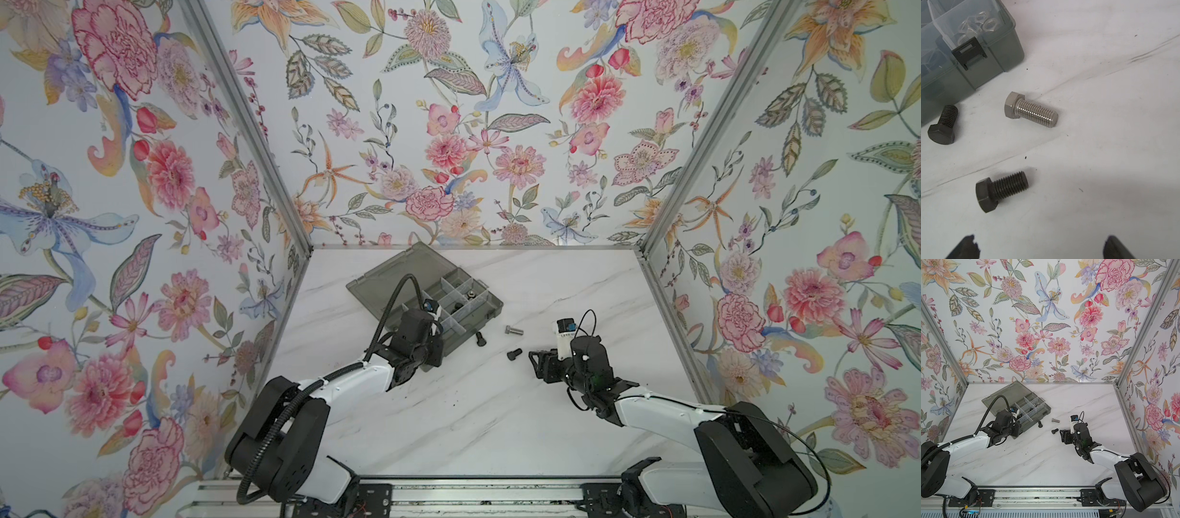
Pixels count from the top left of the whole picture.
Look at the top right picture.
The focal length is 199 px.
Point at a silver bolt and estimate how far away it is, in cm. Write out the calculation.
Location: (1031, 110)
Opposite edges: (1005, 102), (1057, 121)
Span in the image = √((1057 − 1005)² + (121 − 102)²) = 55 px
Actual span ≈ 5.2 cm
Depth = focal length × actual span ÷ span in the image = 199 × 5.2 ÷ 55 = 18.8 cm
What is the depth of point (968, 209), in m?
0.18
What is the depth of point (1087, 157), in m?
0.17
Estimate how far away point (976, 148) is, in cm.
20.6
